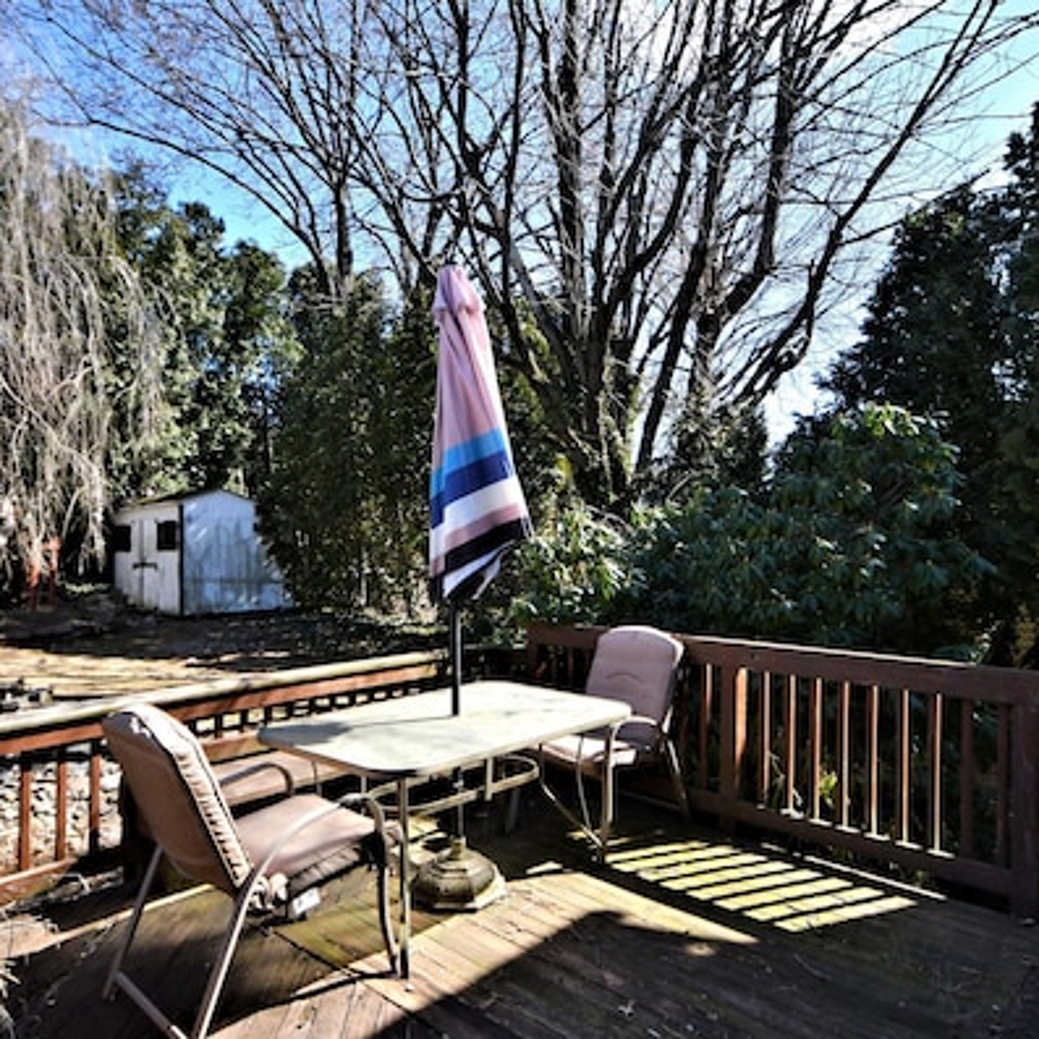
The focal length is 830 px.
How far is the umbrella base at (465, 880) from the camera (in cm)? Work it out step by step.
Edges: (411, 882), (506, 882)
Real size ≈ 35.9 cm
Size in the image = 506 − 411 = 95 px
Depth = focal length × real size ÷ size in the image = 830 × 35.9 ÷ 95 = 313.7 cm
